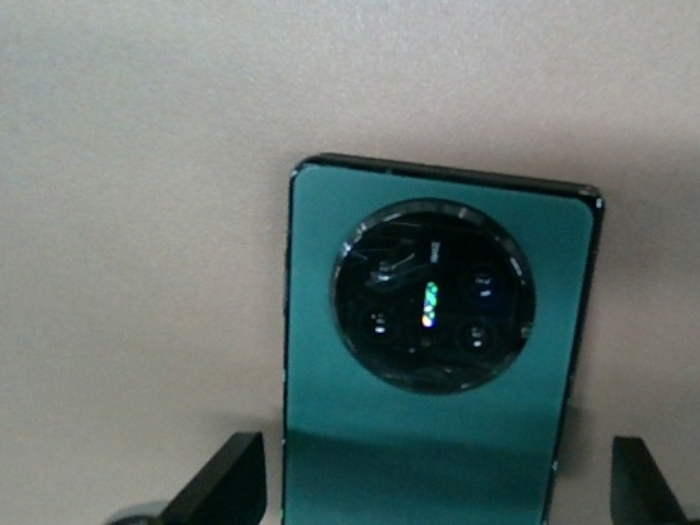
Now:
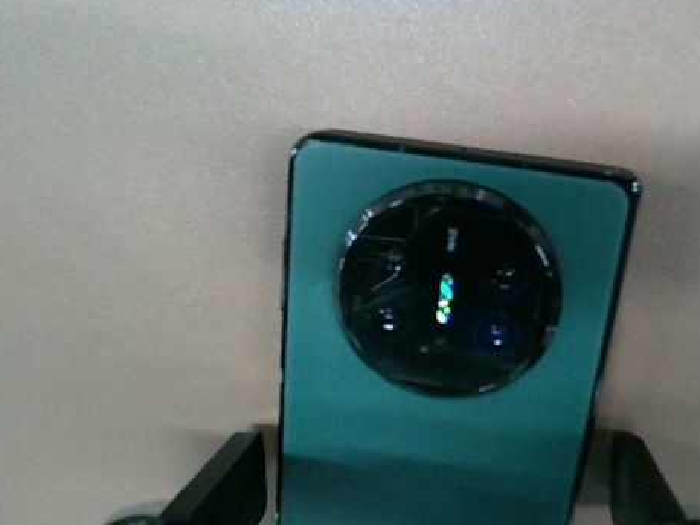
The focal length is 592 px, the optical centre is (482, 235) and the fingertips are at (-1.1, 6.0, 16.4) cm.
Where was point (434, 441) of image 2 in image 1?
[422, 431]
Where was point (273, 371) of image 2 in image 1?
[278, 369]
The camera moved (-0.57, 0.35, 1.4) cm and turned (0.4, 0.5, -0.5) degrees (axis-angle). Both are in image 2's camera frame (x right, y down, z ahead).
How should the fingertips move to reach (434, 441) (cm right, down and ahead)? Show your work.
In image 1: (422, 431)
Lens distortion: small
Corrected for the turn = (422, 431) rotated by (-0.4, -0.5, 0.5) degrees = (415, 435)
Shift in x = 415 − 434 = -19 px
Pixels from centre = 415 − 482 = -67 px
Depth = (focal length × move right − pixels from centre × move ahead) / shift = (592 × (-0.57) − (-67) × 1.4) / (-19) = (-337.44 − (-93.8)) / (-19) = -243.64 / (-19) = 12.8 cm
Right of the camera = (x − centre x) × depth / focal length = (434 − 482) × 12.8 / 592 = -1.0 cm
Down from the camera = (y − centre y) × depth / focal length = (441 − 235) × 12.8 / 592 = 4.5 cm
From the fingertips = (right, down, depth) − fingertips = (-1.0, 4.5, 12.8) − (-1.1, 6.0, 16.4) = (0.1, -1.5, -3.6) cm
Is that point where the fingertips would close? no
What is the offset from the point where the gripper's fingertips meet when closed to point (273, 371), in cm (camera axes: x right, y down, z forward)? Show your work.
In image 1: (278, 369)
Lens distortion: small
Corrected for the turn = (278, 369) rotated by (-0.4, -0.5, 0.5) degrees = (271, 372)
Shift in x = 271 − 273 = -2 px, too small to triangulate
Depth ≈ 14.4 cm
Right of the camera = (x − centre x) × depth / focal length = (273 − 482) × 14.4 / 592 = -5.1 cm
Down from the camera = (y − centre y) × depth / focal length = (371 − 235) × 14.4 / 592 = 3.3 cm
From the fingertips = (right, down, depth) − fingertips = (-5.1, 3.3, 14.4) − (-1.1, 6.0, 16.4) = (-4.0, -2.7, -2.0) cm
Is that point where the fingertips would close? no
